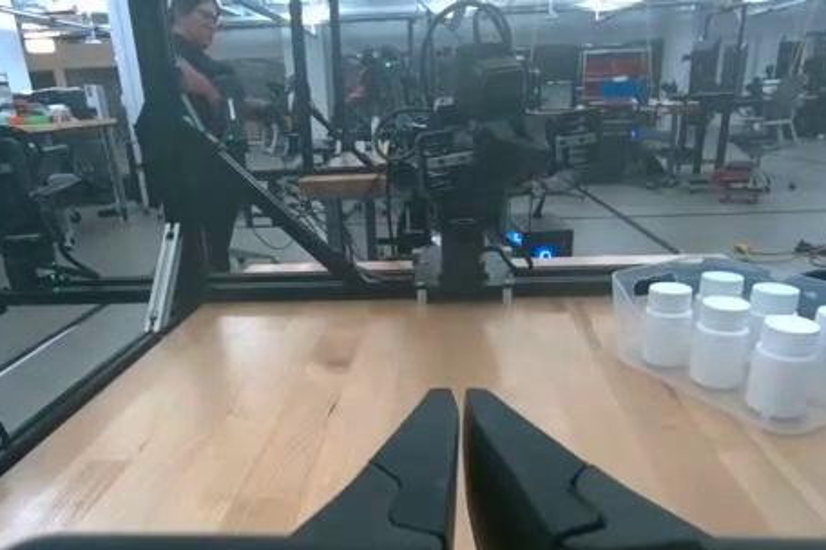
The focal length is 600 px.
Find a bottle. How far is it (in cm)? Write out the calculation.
Position in the image: (720, 328)
Endpoints: (715, 388), (725, 297)
Size in the image = √((725 − 715)² + (388 − 297)²) = 92 px
Physical size ≈ 7.6 cm
Distance = focal length × physical size / size in the image = 600 × 7.6 / 92 = 49.6 cm
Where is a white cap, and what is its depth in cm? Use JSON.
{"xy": [788, 337], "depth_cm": 43.1}
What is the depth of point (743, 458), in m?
0.41
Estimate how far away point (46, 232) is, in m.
0.78
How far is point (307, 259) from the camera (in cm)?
91.2
